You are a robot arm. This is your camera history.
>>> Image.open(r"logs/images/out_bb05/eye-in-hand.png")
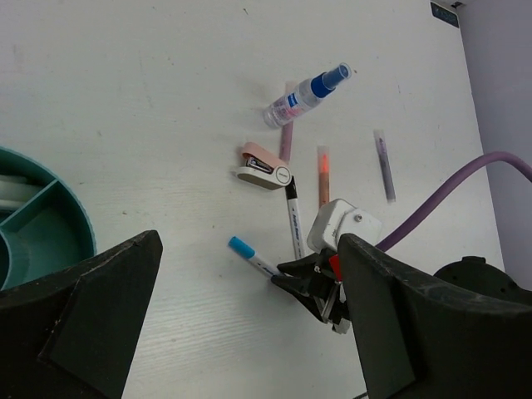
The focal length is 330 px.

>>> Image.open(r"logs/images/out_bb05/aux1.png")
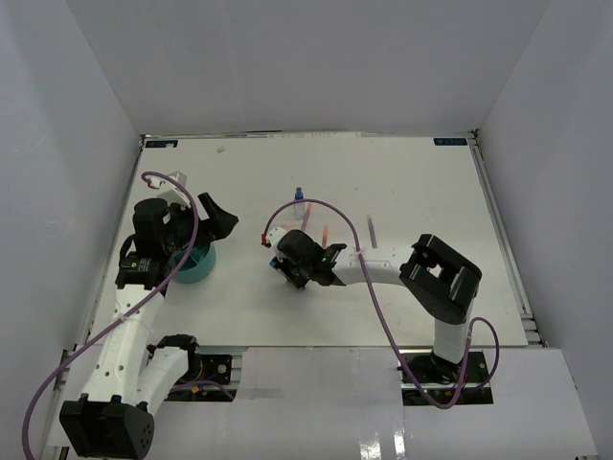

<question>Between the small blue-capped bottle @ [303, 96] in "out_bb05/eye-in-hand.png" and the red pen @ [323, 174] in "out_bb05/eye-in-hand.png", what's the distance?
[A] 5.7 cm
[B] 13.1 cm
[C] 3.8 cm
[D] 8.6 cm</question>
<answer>[B]</answer>
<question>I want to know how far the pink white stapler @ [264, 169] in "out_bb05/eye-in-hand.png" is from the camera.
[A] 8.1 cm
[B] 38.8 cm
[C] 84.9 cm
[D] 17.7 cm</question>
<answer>[B]</answer>
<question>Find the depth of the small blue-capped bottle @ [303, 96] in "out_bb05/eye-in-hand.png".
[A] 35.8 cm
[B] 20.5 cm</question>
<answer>[A]</answer>
